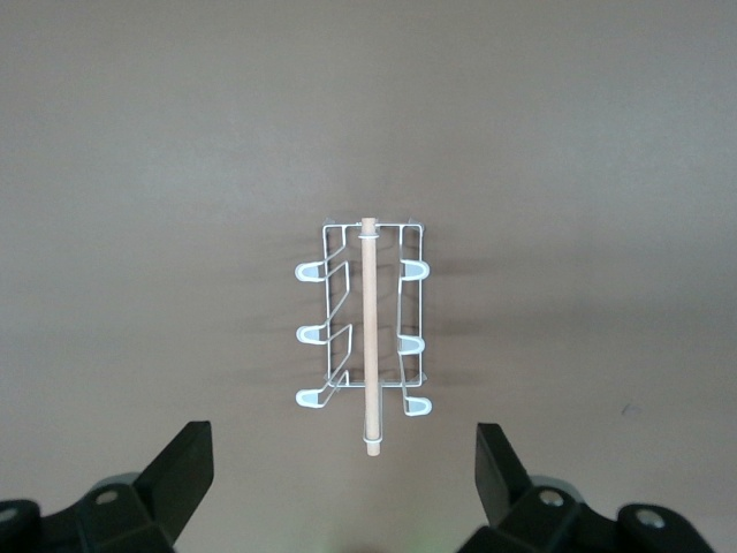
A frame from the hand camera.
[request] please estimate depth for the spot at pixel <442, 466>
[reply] 26.1 inches
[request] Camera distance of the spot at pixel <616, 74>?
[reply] 22.3 inches
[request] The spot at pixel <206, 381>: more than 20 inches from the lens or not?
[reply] Yes
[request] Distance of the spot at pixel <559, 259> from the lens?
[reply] 23.9 inches
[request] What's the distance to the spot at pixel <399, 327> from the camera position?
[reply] 24.0 inches
